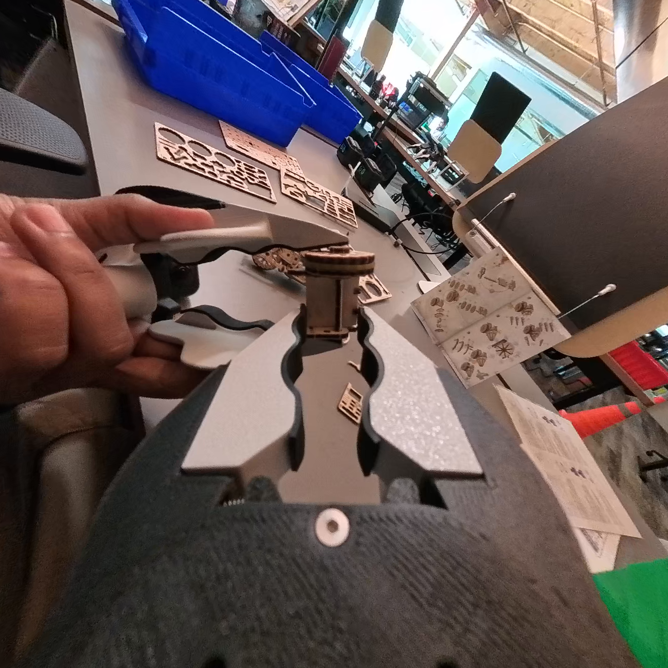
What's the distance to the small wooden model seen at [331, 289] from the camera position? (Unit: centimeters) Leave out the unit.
13.3
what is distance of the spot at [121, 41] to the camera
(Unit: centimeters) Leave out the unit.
47.7
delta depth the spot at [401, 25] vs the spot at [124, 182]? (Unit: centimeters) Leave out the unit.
459.8
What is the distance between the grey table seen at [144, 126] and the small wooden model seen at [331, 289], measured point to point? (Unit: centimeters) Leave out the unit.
43.0
